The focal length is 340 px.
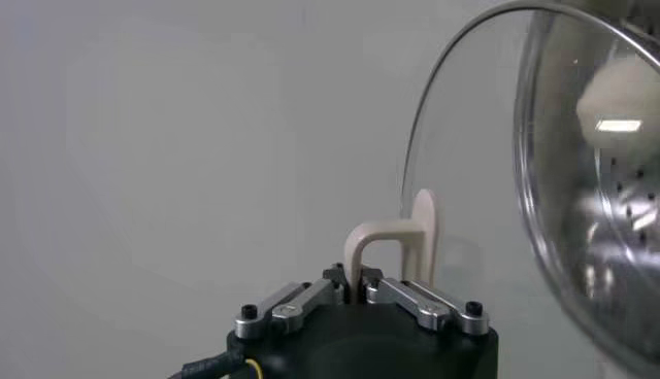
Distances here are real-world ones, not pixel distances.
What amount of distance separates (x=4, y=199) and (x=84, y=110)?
24.6 cm

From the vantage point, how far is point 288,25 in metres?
0.499

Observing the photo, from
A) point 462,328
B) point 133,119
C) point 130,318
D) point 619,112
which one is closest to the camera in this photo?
point 462,328

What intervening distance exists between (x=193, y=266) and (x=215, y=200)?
127 millimetres

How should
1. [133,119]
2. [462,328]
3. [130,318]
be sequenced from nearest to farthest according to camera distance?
[462,328] → [133,119] → [130,318]

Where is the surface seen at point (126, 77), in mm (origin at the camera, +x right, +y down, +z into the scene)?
(-340, -189, 552)

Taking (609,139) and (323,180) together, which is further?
(323,180)

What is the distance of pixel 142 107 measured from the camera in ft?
1.822

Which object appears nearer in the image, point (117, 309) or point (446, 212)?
point (446, 212)

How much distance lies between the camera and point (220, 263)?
579 millimetres

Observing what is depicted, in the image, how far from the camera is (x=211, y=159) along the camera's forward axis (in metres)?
0.552

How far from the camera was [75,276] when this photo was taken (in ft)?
2.055

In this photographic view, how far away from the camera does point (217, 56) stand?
52.3cm

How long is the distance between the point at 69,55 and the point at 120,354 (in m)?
0.546

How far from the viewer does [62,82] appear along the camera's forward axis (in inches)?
22.52

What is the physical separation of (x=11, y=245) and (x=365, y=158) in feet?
2.258

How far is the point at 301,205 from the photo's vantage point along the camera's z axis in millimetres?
542

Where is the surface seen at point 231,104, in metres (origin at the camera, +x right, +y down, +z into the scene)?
(-0.160, -0.139, 0.532)

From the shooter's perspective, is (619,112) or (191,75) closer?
(619,112)

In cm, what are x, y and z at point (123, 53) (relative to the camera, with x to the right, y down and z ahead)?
(-34.2, -22.7, 54.6)

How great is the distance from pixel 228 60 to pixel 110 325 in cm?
53.5

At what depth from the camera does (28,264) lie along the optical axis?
0.638 metres

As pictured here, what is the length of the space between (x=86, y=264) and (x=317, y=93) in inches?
20.77
